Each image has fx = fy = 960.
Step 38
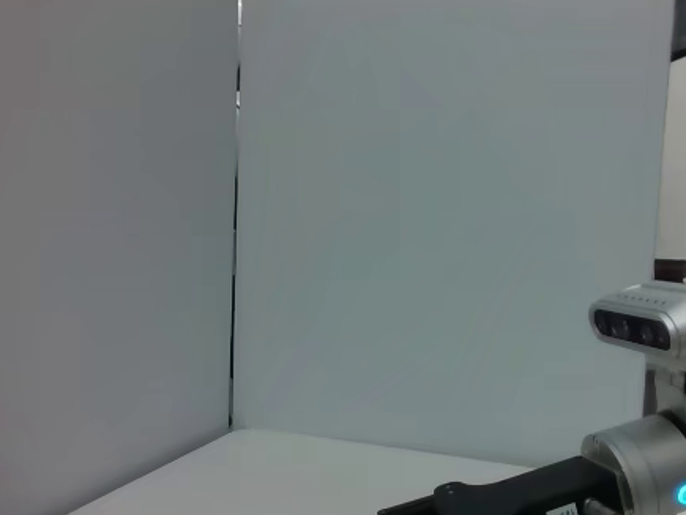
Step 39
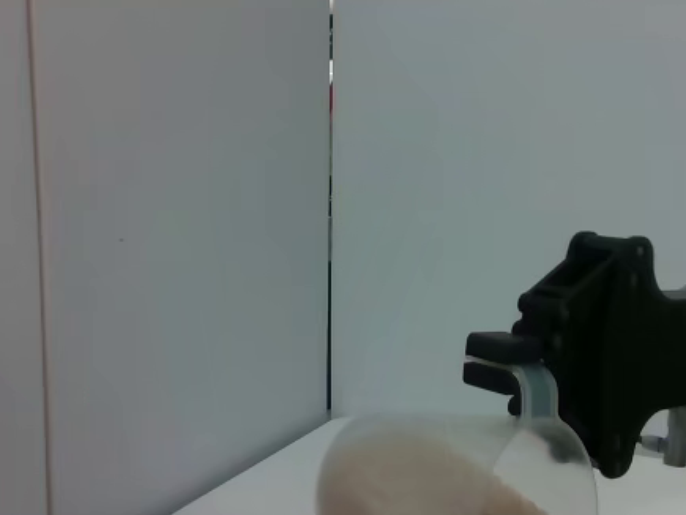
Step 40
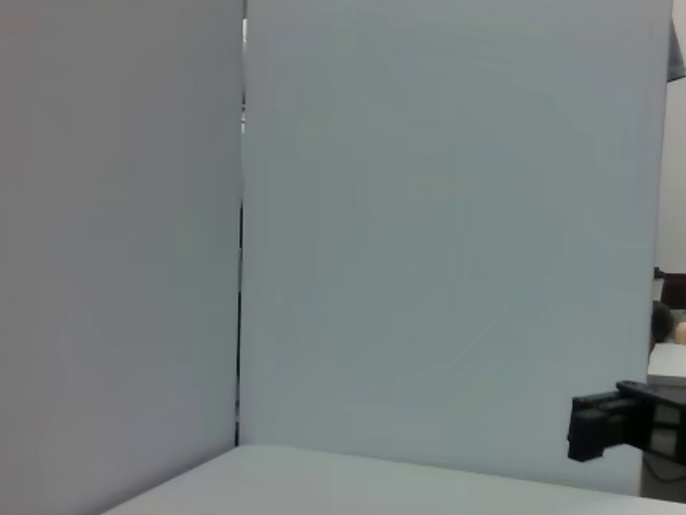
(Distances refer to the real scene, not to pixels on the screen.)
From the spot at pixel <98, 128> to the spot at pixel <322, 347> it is 327 millimeters.
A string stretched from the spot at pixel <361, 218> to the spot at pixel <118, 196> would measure 252 millimeters.
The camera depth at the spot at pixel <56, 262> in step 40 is 711 millimeters.
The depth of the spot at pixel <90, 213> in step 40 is 746 millimeters.
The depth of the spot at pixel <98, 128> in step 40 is 751 millimeters.
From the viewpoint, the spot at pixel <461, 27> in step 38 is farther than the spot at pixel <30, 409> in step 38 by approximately 183 millimeters.
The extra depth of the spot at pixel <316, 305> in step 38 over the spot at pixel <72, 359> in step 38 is 213 millimeters.
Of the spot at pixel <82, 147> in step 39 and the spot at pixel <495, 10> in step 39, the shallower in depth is the spot at pixel <82, 147> in step 39.
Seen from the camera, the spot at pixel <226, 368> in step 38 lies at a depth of 968 millimeters.
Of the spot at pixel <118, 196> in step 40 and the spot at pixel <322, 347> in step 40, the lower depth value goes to the spot at pixel <118, 196> in step 40.
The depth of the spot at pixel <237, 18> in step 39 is 772 millimeters.
